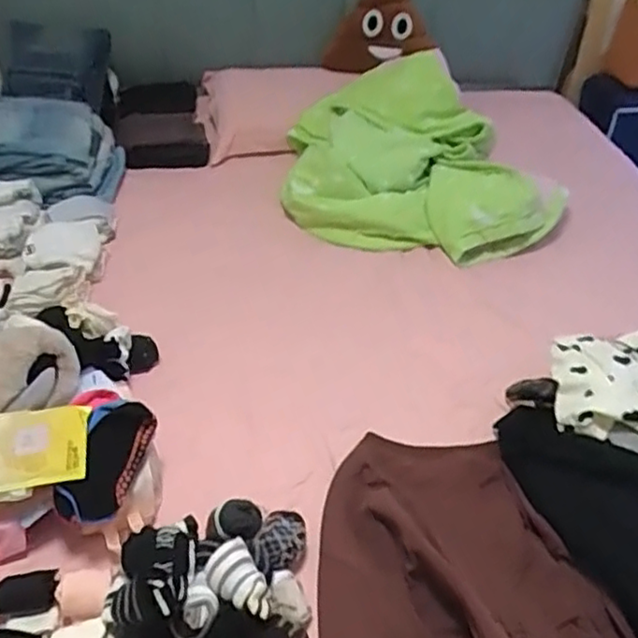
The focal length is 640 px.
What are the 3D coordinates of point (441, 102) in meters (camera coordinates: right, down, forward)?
(0.304, -0.539, 1.591)

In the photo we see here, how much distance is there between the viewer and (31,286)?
4.073 feet

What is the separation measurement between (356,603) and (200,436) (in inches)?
14.28

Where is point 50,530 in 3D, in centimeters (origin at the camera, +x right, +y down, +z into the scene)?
(-37.1, 29.3, 88.5)

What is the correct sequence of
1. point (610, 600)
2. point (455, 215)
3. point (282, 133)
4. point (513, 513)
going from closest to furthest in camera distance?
point (610, 600), point (513, 513), point (455, 215), point (282, 133)

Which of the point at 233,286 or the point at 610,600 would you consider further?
the point at 233,286

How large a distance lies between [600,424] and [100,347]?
787 millimetres

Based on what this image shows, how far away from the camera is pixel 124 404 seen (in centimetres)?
92.1

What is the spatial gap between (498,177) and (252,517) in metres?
0.96

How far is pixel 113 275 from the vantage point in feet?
4.54

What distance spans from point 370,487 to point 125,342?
485mm

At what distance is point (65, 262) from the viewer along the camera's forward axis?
128.1 cm

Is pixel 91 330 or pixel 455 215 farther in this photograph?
pixel 455 215

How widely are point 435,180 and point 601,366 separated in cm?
66.1

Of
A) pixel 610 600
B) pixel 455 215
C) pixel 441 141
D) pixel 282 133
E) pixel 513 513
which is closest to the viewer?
pixel 610 600

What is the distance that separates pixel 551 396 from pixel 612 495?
0.18m

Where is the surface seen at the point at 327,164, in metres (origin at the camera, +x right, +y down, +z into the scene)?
(0.021, -0.362, 1.497)

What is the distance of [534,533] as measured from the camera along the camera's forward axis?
2.936 feet

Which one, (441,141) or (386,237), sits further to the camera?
(441,141)

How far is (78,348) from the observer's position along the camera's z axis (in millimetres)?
1063

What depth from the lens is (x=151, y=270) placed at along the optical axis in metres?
1.46

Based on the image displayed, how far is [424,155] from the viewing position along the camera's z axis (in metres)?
1.53

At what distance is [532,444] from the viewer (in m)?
0.97
